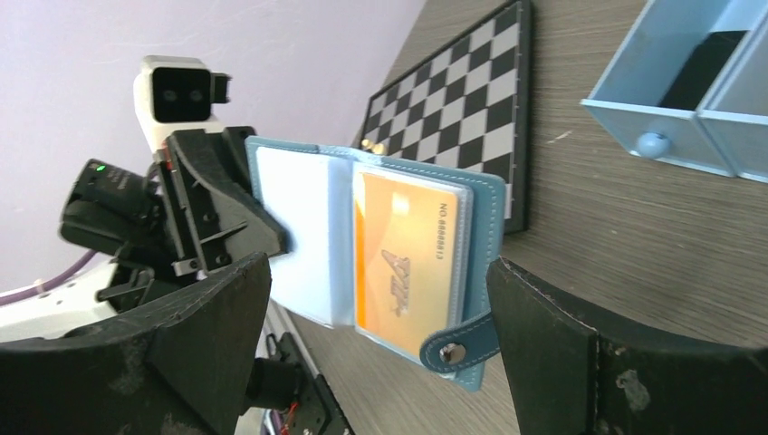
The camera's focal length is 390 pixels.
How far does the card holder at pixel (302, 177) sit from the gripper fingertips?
about 73 millimeters
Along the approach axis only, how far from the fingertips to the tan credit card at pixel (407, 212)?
about 26 millimeters
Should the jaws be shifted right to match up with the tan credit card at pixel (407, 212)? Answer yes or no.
yes
